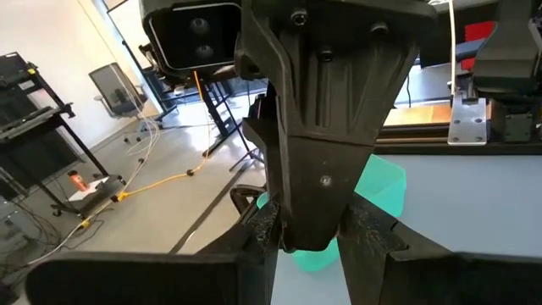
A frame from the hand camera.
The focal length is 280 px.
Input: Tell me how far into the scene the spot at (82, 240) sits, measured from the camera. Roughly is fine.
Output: 8 feet
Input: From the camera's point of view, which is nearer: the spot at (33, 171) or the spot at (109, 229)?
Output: the spot at (109, 229)
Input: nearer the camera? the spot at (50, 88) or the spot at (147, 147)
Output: the spot at (50, 88)
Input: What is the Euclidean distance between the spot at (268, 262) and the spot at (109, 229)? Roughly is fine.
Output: 9 feet
